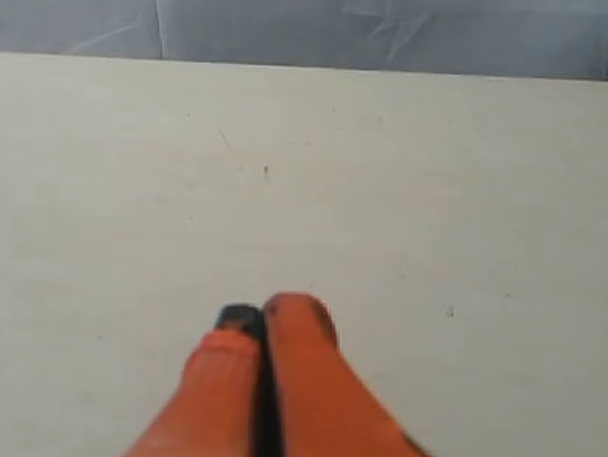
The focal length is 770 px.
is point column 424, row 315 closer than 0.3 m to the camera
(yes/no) no
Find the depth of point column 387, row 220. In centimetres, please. approx. 51.4 cm
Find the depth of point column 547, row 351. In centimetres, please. approx. 42.8 cm
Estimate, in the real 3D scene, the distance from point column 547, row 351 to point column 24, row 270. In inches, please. approx. 12.0 in
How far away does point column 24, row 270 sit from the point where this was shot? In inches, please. approx. 18.4 in
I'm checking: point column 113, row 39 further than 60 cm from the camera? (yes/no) yes
